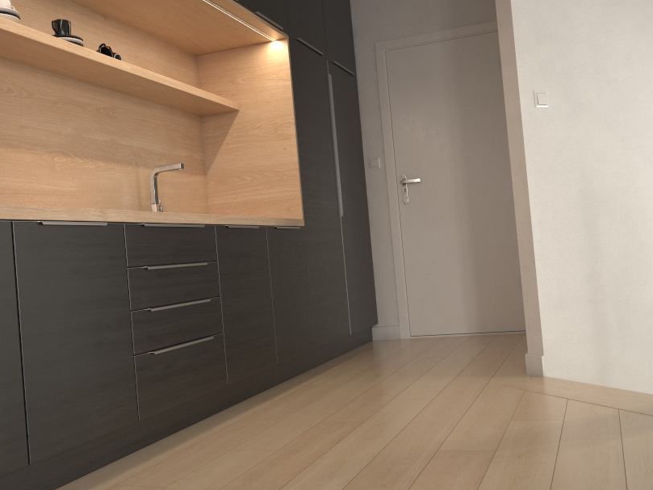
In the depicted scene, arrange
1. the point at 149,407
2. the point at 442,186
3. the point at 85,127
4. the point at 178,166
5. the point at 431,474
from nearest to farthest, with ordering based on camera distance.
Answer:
the point at 431,474 < the point at 149,407 < the point at 85,127 < the point at 178,166 < the point at 442,186

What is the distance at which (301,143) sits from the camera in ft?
13.4

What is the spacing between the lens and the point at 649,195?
352cm

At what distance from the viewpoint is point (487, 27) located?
4830mm

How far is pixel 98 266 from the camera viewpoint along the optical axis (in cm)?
239

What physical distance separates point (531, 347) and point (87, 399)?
1.96m

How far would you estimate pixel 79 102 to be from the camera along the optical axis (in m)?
3.27

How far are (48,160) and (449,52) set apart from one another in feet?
9.61

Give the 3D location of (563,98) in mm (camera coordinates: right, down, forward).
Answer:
(1124, -692, 3330)

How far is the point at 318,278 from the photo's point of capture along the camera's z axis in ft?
13.6

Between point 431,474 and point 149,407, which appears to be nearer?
point 431,474

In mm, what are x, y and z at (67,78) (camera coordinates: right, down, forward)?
(-1141, -734, 3205)

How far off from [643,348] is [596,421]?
50.5 inches

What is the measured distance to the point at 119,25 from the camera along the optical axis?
141 inches

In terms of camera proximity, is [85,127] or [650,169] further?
[650,169]

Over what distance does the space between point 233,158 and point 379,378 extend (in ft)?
5.04

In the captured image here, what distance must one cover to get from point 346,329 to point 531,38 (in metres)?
2.12

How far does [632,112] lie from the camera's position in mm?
3506

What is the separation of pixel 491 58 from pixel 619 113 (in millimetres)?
1530

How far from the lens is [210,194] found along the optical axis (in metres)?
4.23

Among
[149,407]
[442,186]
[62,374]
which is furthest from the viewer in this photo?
[442,186]

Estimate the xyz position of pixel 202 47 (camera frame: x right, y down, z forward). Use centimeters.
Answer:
(-71, -113, 409)

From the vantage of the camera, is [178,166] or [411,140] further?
[411,140]
